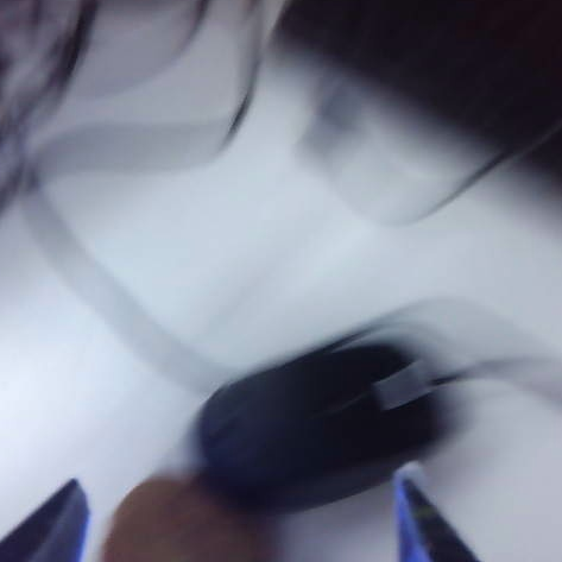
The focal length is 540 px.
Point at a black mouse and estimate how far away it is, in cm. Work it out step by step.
Position in the image: (315, 428)
Edges: (203, 472), (431, 383)
Size in the image = sqrt((431 - 203)^2 + (472 - 383)^2) = 245 px
Physical size: about 11.1 cm
Distance = focal length * physical size / size in the image = 540 * 11.1 / 245 = 24.5 cm
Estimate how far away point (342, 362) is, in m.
0.25
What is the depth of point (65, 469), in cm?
26.9
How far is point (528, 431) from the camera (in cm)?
25.7
